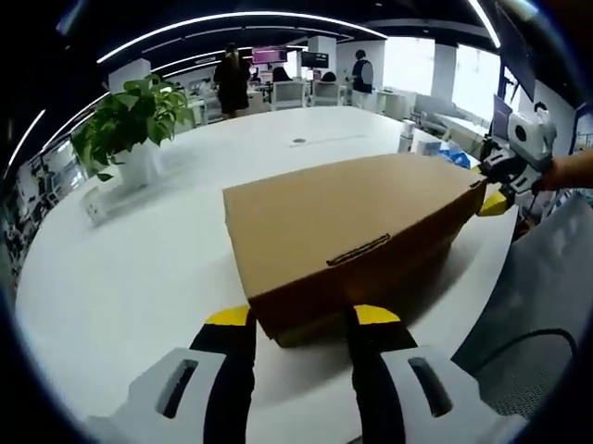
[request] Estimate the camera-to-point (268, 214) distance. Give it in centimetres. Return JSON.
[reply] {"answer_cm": 12.9}
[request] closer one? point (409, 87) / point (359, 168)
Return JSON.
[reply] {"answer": "point (359, 168)"}
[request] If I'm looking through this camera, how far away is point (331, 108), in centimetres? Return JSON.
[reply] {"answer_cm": 104.0}
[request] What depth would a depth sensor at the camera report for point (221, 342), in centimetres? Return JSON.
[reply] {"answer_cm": 6.8}
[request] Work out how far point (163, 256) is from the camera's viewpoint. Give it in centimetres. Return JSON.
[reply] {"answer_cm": 23.9}
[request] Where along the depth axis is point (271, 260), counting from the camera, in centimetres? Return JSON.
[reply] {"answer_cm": 9.4}
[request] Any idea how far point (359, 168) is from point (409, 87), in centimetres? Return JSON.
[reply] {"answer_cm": 564.3}
